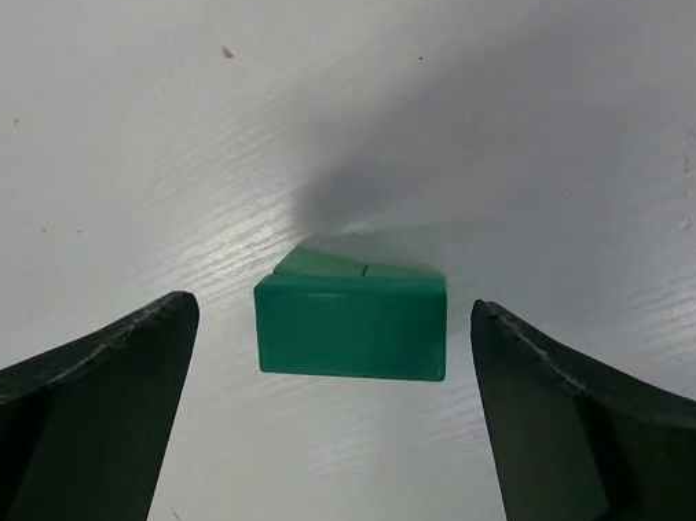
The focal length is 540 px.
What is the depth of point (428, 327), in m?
0.162
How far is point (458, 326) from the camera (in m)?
0.209
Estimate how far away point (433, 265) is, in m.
0.205
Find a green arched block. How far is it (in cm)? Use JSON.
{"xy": [334, 315], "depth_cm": 16.5}
